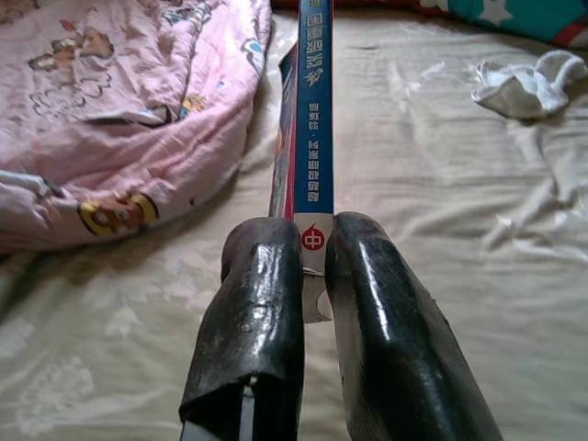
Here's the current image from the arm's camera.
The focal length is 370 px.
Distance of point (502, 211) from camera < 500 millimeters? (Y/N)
Y.

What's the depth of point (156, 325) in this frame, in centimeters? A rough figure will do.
34 centimeters.

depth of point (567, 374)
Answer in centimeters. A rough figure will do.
28 centimeters.

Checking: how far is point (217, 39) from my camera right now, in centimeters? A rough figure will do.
74 centimeters.

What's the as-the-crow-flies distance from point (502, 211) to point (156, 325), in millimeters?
392 millimeters.

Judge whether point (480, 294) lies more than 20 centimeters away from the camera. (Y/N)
Y.

